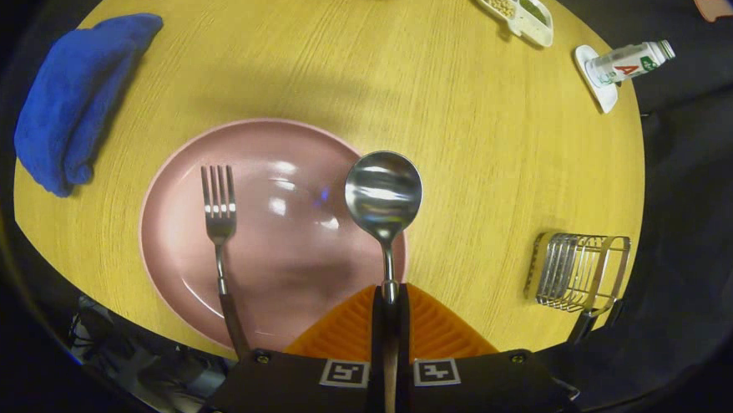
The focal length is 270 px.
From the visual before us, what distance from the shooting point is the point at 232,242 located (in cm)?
19.6

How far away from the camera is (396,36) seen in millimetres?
228

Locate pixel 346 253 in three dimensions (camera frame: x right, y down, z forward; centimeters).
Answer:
(-1.6, 4.4, 21.6)

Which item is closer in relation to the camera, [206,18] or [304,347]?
[304,347]

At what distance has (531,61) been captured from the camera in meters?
0.270

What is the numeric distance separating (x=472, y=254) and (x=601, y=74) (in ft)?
1.463

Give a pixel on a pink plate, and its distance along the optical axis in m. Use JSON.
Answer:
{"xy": [288, 238], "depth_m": 0.207}

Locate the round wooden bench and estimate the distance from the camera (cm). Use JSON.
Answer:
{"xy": [371, 79], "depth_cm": 22.6}

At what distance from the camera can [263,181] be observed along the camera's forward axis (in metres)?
0.198

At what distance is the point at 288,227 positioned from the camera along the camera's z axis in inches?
8.12

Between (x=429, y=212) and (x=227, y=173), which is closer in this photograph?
(x=227, y=173)

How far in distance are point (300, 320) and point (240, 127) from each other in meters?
0.183

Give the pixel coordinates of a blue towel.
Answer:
(76, 96)

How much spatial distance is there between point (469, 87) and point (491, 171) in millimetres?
109

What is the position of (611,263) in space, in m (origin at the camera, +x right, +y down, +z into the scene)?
(0.453, 0.149, 0.337)

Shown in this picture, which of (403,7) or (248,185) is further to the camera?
(403,7)

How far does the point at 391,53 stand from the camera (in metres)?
0.228

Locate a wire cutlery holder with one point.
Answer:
(578, 272)

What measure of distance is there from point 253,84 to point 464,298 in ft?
1.033

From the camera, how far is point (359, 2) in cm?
21.4

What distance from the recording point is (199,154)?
6.79 inches
